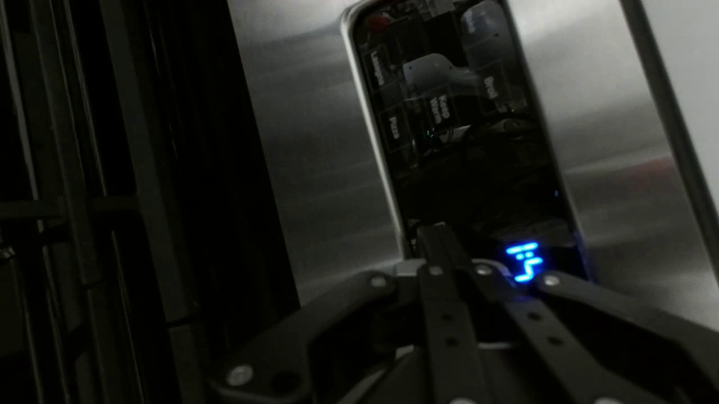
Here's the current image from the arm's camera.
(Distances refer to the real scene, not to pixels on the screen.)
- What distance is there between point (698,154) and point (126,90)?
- 0.287m
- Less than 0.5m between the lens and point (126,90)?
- yes
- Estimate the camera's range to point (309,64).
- 0.197m
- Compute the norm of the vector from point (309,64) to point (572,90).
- 0.115m
